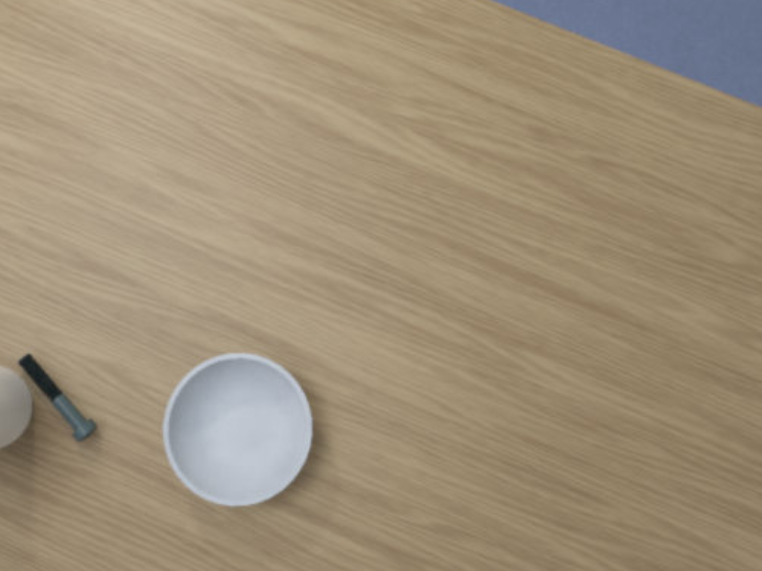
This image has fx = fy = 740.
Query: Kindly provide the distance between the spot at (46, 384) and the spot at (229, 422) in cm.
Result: 12
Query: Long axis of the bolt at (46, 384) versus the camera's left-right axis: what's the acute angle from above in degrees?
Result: 47
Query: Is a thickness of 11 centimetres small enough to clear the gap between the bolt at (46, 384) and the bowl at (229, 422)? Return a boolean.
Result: False
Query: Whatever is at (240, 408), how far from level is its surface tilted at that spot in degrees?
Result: 0
